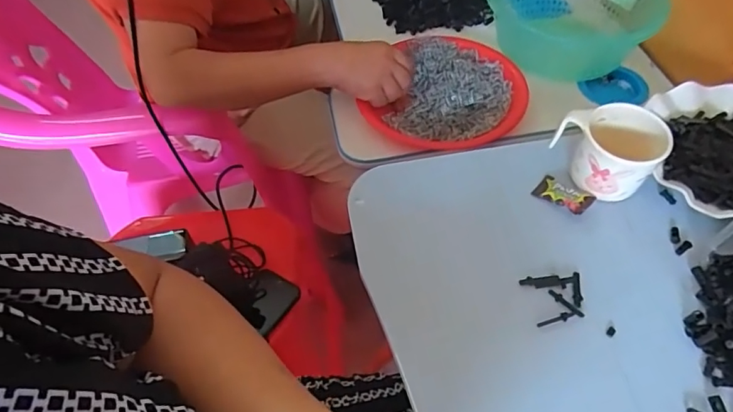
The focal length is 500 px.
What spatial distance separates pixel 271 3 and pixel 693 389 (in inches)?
32.26

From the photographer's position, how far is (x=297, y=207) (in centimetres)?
109.7

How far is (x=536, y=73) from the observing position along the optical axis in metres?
0.744

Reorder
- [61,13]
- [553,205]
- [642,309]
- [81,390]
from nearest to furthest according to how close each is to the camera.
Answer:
[81,390] < [642,309] < [553,205] < [61,13]

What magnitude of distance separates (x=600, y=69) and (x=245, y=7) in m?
0.567

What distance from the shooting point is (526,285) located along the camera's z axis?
17.87 inches

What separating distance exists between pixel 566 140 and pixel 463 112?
0.158m

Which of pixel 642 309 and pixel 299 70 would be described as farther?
pixel 299 70

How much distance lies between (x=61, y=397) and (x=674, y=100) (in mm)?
626

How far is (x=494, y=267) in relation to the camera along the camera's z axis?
46.3 centimetres

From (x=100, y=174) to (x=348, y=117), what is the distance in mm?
592

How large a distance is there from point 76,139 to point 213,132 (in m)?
0.197

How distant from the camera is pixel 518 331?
1.408 feet

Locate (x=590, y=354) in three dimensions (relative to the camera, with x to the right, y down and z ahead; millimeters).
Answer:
(188, 125, 417)

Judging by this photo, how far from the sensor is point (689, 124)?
538mm

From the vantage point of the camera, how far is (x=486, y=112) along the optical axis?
673 mm

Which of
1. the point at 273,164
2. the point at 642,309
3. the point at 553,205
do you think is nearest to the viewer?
the point at 642,309

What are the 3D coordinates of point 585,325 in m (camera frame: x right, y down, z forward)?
(0.191, 0.104, 0.431)

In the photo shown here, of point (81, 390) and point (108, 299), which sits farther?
point (108, 299)

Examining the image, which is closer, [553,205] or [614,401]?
[614,401]

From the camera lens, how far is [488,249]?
0.474 metres

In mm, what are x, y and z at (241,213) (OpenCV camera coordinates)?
(-219, 14, 865)

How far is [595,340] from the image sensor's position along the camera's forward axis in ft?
1.390
